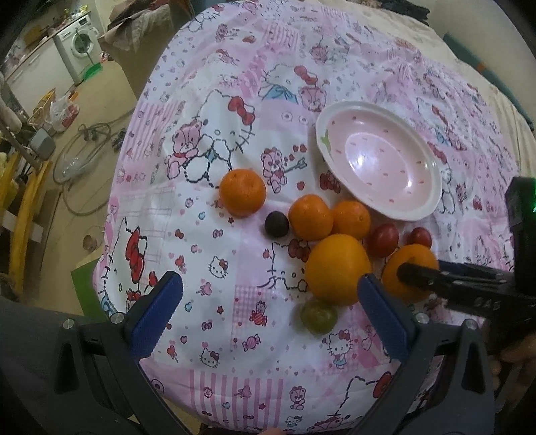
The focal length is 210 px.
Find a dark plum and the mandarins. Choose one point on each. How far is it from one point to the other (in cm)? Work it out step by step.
Dark plum: at (276, 224), depth ≈ 19.0 cm
Mandarins: at (243, 192), depth ≈ 18.0 cm
Offset in the image plane ≈ 4.1 cm
Depth offset = 19.0 - 18.0 = 1.0 cm
Straight-line distance = √(offset in the image plane² + depth offset²) = √(4.1² + 1.0²) = 4.2 cm
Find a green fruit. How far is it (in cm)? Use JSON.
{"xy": [318, 316], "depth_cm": 15.1}
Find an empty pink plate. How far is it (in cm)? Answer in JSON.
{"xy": [425, 207], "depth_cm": 20.2}
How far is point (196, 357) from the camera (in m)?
0.137
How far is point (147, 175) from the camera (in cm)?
22.0
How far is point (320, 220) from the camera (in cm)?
17.7
